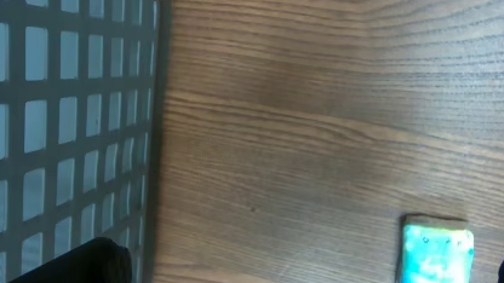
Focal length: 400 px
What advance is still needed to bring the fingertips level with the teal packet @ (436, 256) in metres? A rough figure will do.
0.16

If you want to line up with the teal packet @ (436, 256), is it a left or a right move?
right

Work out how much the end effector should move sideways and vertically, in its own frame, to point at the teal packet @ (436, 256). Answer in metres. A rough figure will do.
right: 0.10, down: 0.16

